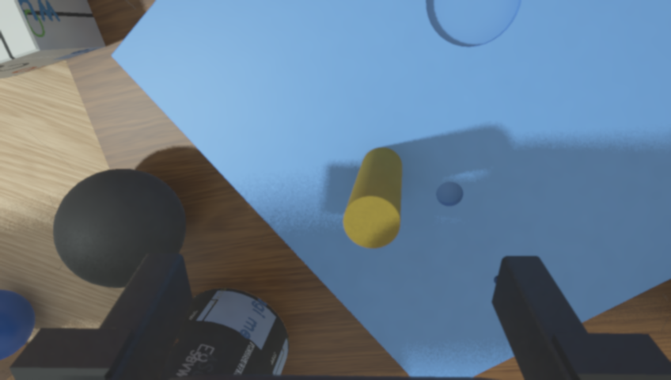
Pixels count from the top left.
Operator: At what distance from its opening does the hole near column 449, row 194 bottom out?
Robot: 0.4 centimetres
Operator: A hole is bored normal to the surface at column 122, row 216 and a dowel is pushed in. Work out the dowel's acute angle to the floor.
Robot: 40 degrees
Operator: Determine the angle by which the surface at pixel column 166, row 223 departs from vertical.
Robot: 13 degrees
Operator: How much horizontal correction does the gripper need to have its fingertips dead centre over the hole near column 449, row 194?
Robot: 3.8 centimetres
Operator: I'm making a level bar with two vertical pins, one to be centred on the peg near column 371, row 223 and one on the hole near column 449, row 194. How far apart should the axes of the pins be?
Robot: 3.0 centimetres
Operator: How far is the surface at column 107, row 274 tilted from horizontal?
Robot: 24 degrees
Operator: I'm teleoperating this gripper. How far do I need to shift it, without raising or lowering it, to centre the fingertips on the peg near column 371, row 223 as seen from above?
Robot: 2.3 centimetres
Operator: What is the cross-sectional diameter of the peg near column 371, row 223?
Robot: 1.7 centimetres
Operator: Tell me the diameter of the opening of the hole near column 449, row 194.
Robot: 1.1 centimetres
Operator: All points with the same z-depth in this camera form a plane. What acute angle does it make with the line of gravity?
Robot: 68 degrees
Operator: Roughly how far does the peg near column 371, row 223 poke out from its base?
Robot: 5.5 centimetres
